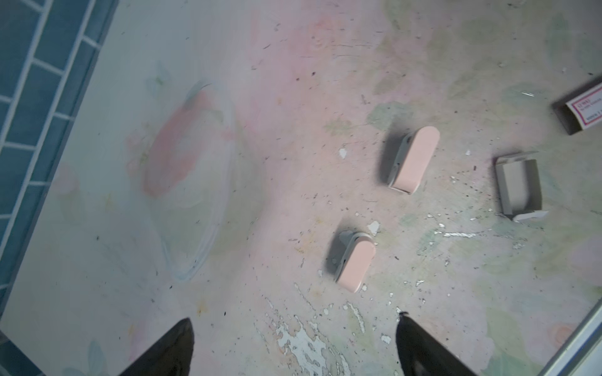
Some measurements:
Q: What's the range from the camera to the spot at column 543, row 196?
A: 22.6 centimetres
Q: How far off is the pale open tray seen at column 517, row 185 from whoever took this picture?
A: 22.8 centimetres
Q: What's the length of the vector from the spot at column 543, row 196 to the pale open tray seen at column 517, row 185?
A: 2.7 centimetres
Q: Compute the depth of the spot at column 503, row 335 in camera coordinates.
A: 23.8 centimetres
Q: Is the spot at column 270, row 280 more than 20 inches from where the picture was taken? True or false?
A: False
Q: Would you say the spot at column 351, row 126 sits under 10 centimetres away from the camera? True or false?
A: False
